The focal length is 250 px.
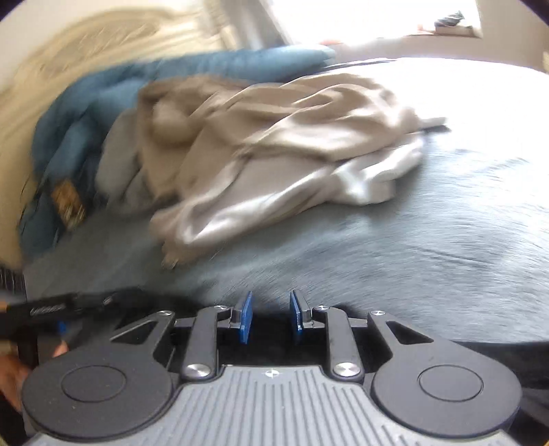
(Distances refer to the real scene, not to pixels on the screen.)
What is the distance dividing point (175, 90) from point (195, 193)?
0.25 meters

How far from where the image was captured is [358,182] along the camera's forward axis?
236 millimetres

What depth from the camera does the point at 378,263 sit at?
0.17m

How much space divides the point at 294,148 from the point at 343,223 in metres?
0.12

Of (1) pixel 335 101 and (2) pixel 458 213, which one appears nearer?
(2) pixel 458 213

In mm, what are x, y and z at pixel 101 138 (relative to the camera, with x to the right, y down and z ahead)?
(-510, -291, 601)

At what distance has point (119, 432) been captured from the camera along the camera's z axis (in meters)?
0.03

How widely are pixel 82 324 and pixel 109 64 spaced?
1231 millimetres

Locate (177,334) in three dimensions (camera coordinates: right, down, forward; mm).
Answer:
(-34, 35, 83)

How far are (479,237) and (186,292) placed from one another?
25.3 cm

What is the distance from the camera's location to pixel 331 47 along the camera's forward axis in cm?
154.7

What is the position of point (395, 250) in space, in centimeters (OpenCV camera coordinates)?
(9.2, 1.0, 17.7)

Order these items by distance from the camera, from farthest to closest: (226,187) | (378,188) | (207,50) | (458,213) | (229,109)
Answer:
(207,50) > (229,109) > (226,187) > (378,188) > (458,213)

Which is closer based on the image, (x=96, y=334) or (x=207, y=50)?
(x=96, y=334)

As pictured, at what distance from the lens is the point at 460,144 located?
0.822 ft

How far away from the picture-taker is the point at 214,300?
0.20 m

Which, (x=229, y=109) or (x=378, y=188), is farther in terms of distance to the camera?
(x=229, y=109)

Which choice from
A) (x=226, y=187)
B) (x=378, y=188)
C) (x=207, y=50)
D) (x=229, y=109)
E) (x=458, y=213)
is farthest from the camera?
(x=207, y=50)

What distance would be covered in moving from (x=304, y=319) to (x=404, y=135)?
0.949 ft

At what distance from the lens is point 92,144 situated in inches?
23.05

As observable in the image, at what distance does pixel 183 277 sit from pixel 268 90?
13.79 inches

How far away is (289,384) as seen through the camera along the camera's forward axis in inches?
2.10

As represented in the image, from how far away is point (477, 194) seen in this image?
18.4cm
